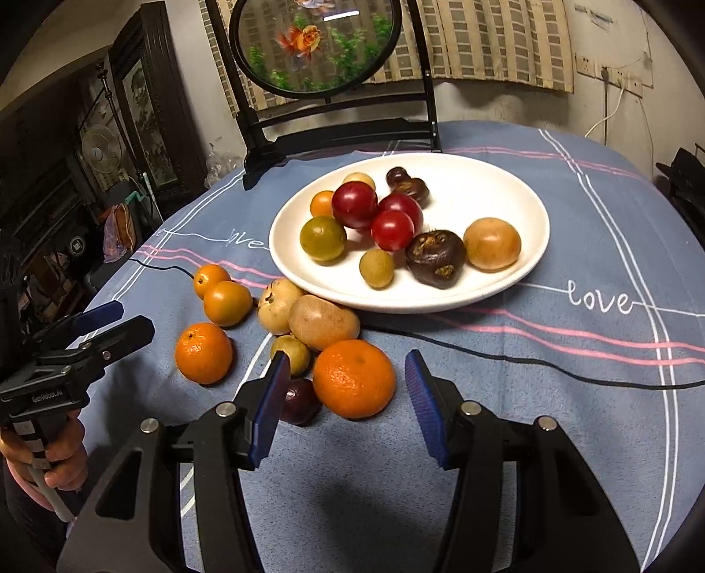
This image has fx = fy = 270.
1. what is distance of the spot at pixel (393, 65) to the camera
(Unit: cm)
About 67.4 centimeters.
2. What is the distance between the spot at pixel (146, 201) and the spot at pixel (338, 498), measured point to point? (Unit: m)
About 2.102 meters.
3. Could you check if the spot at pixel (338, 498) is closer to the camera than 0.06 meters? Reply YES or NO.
NO.
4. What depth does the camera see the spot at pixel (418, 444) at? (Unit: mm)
About 124 millimeters.
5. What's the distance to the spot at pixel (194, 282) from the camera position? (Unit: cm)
About 22.7 centimeters.
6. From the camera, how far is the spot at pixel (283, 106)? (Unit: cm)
About 103.0 centimeters.
